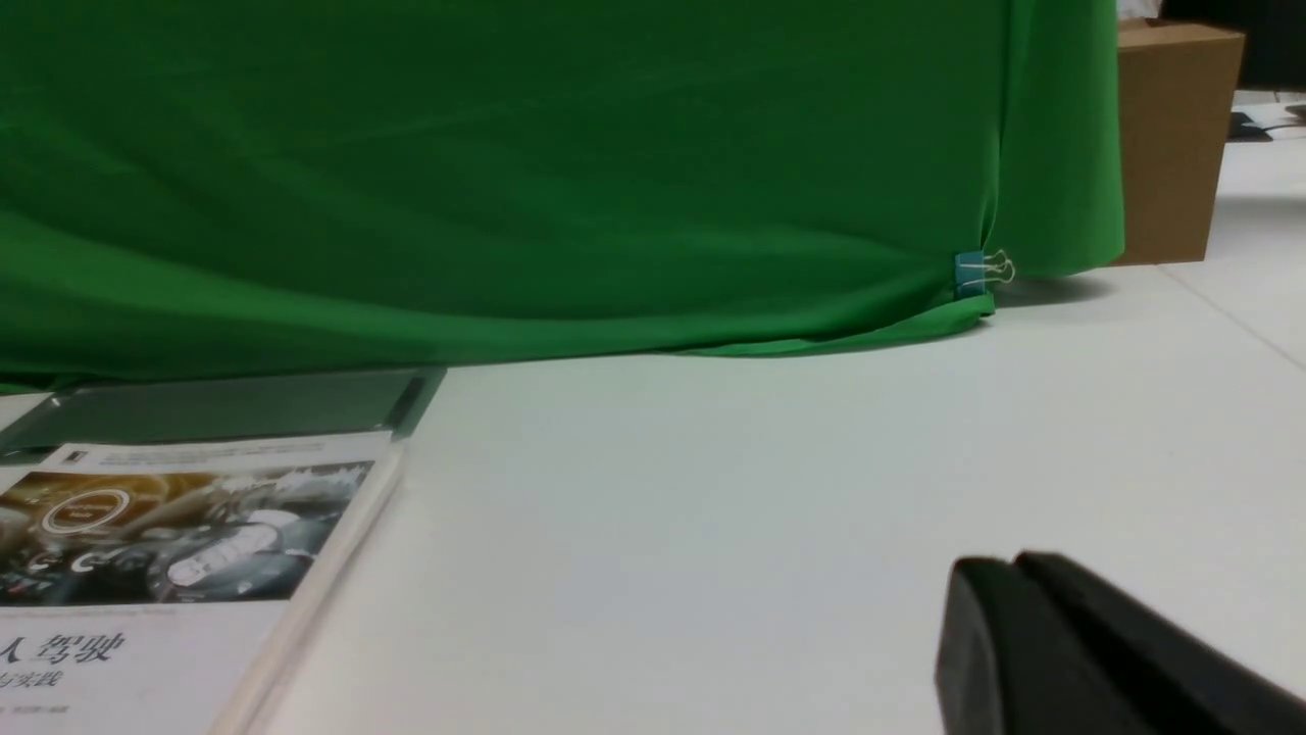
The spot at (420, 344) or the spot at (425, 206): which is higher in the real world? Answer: spot at (425, 206)
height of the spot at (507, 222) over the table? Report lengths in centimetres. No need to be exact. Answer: 10
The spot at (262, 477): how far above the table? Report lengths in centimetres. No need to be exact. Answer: 3
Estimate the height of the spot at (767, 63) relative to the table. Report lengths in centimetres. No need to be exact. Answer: 18
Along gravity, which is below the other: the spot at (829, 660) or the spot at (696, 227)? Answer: spot at (829, 660)
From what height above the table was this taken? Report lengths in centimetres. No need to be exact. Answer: 25
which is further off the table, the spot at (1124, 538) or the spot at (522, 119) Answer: spot at (522, 119)
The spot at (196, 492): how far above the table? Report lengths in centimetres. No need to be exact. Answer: 3
